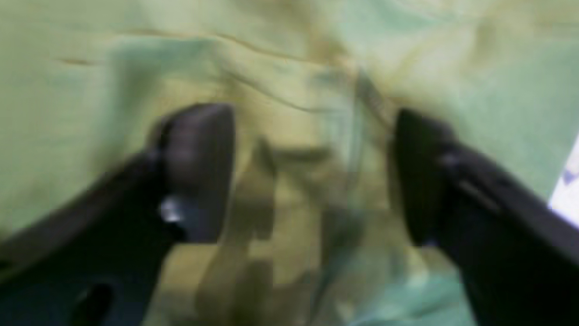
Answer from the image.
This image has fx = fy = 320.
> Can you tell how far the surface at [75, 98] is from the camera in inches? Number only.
7.6
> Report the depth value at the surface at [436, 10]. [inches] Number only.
6.0
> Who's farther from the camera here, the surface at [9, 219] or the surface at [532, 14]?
surface at [9, 219]
